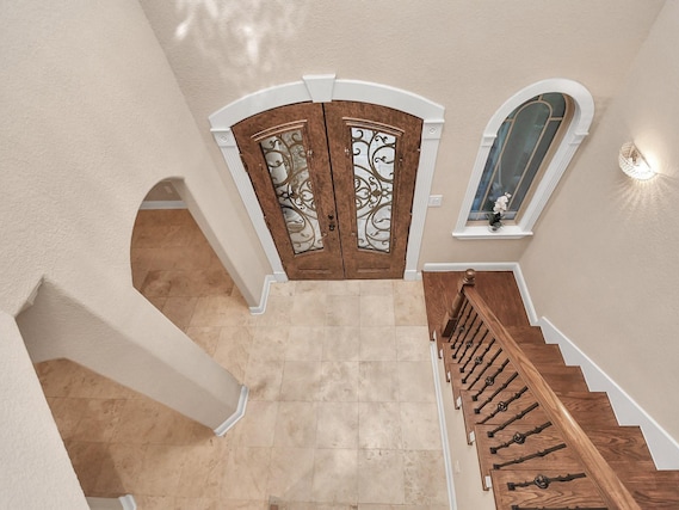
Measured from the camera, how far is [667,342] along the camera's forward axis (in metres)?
2.19

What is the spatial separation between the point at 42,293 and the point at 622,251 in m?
3.60

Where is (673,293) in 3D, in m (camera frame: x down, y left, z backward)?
(0.24, -2.09, -2.13)

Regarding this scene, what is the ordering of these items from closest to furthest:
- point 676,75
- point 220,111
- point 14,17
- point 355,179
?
point 14,17, point 676,75, point 220,111, point 355,179

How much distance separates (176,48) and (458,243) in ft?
10.8

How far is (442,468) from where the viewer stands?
10.6 feet

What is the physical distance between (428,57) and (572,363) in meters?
3.00

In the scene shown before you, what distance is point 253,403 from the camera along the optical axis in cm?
375

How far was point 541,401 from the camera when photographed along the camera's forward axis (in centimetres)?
172

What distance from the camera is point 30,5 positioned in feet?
5.34

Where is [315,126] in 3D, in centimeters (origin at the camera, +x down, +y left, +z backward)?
(-110, 20, -301)

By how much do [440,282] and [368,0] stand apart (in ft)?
10.4

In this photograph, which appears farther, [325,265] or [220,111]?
[325,265]

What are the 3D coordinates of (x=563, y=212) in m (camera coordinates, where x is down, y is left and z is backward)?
(-0.41, -2.15, -3.30)

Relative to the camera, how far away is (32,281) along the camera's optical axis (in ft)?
5.13

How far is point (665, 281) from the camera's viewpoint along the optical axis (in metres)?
2.19

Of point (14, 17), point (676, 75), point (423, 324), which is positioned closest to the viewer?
point (14, 17)

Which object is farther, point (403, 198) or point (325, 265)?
point (325, 265)

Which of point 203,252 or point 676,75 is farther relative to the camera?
point 203,252

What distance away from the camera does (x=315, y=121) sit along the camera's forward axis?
9.76 ft

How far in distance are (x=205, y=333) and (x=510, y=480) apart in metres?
3.46

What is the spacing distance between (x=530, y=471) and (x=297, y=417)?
220 cm

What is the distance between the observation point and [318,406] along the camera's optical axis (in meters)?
3.67
